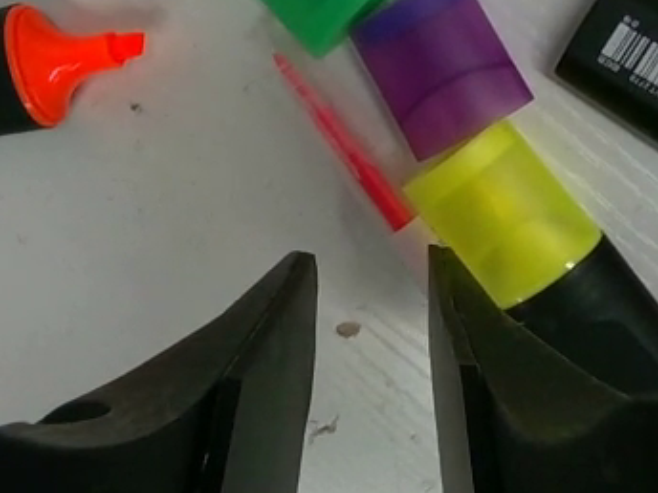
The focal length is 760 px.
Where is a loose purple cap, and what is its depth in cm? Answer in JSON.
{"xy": [446, 60], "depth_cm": 14.4}
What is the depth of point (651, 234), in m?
0.158
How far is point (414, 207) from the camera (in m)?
0.164
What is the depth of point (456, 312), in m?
0.108
